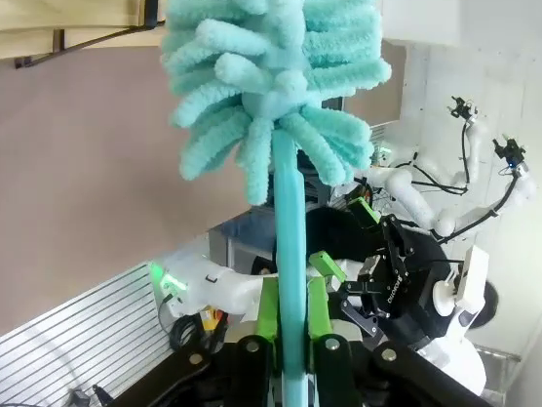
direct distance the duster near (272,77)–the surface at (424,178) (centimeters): 257.3
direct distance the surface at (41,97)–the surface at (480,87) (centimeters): 309.6
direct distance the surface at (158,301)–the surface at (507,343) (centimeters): 368.7
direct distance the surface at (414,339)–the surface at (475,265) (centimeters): 11.0
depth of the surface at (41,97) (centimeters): 45.5
